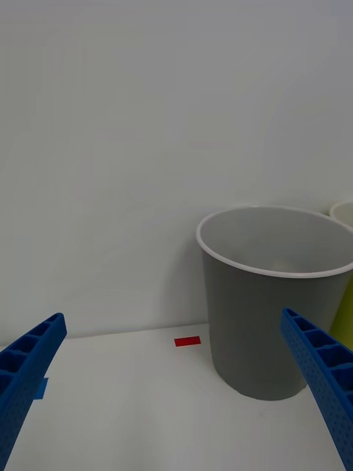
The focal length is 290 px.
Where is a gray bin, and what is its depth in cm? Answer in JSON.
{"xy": [276, 309], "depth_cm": 32.2}
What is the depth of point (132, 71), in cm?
36.7
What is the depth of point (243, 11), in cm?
36.1
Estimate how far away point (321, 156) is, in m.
0.46
